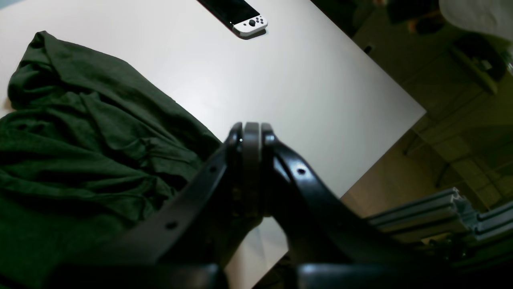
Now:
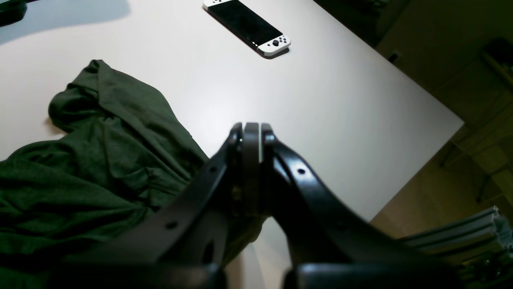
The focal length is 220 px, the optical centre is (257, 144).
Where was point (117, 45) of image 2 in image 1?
[75, 13]
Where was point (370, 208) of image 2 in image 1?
[338, 187]
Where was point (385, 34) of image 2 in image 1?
[360, 26]
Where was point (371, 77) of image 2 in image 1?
[345, 64]
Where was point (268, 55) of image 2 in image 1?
[244, 36]
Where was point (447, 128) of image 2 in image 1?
[411, 117]
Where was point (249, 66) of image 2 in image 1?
[223, 45]
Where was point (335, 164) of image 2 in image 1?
[306, 148]
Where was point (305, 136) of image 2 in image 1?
[278, 120]
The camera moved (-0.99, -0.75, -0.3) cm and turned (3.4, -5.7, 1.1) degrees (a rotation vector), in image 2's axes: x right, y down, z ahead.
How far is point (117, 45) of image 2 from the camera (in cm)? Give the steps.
Match in image 1: (75, 13)
Lens distortion: small
Corrected for the turn = (75, 13) rotated by (-3.4, 5.7, -1.1) degrees = (112, 41)
Parallax in x = 112 - 117 = -5 px, too small to triangulate
Depth ~ 41.4 cm
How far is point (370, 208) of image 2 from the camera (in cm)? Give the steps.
Match in image 1: (338, 187)
Lens distortion: small
Corrected for the turn = (338, 187) rotated by (-3.4, 5.7, -1.1) degrees = (366, 201)
Parallax in y = 201 - 208 = -7 px, too small to triangulate
Depth ~ 34.8 cm
